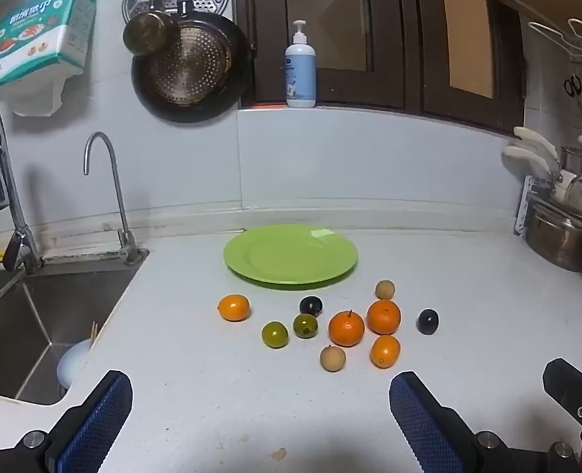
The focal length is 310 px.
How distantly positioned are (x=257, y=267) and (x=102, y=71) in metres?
0.505

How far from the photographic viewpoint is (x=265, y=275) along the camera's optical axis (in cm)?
44.9

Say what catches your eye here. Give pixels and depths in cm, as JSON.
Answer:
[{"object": "green plate", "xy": [249, 258], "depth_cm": 51.1}, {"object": "soap bottle", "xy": [300, 69], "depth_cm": 54.4}]

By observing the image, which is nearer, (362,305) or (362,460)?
(362,460)

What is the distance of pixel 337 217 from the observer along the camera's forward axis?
2.130 feet

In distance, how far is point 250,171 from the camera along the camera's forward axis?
61.0 centimetres

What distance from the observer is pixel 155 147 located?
0.567 meters

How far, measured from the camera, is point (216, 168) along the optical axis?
0.600m

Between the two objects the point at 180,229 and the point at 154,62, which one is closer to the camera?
the point at 154,62

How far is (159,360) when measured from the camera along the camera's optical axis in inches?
11.72

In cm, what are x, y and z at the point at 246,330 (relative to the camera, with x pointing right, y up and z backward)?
(-5.2, -11.0, -35.3)

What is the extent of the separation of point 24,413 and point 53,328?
1.478ft

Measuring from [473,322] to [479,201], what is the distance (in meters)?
0.434

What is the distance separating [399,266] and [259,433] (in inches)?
14.64

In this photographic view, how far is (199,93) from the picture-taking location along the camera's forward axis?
0.501 meters

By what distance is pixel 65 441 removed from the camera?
5.1cm

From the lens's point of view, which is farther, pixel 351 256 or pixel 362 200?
pixel 362 200

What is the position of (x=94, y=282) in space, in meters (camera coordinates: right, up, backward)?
(-0.381, -0.079, -0.519)
